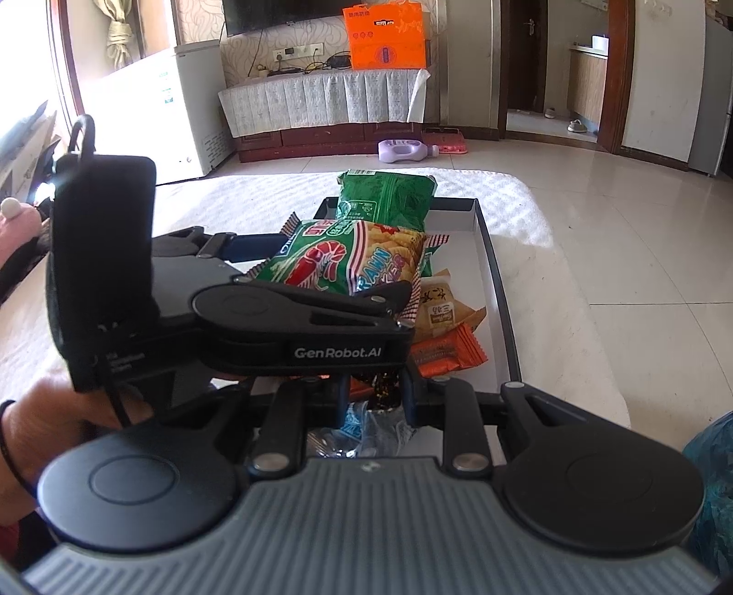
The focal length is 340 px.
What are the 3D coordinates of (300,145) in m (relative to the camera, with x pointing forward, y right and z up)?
(1.880, -0.432, 0.813)

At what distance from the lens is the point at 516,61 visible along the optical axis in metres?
2.658

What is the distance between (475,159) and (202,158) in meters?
1.611

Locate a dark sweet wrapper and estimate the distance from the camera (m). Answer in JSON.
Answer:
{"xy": [383, 389], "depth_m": 0.127}

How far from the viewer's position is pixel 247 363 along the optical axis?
0.108 meters

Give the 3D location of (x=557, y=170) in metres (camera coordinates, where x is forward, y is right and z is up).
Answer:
(1.654, 1.043, 0.632)

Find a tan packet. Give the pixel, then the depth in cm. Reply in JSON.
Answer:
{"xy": [441, 309], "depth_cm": 22.2}

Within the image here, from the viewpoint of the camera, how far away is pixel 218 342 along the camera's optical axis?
10.5 centimetres

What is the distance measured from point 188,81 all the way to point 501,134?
2.010 meters

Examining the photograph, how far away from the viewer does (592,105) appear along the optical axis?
227.5 centimetres

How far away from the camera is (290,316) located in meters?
0.119

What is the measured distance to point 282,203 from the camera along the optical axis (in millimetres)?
456

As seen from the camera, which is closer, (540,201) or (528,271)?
(528,271)

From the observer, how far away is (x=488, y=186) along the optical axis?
0.452 m

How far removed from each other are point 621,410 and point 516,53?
3616 mm

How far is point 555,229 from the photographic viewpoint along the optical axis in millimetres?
1203

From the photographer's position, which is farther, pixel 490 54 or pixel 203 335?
pixel 490 54

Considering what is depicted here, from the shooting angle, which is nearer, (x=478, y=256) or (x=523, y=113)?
(x=478, y=256)

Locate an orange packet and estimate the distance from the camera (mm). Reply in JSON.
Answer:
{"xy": [446, 350], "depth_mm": 209}

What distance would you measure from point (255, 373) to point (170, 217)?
48.2cm
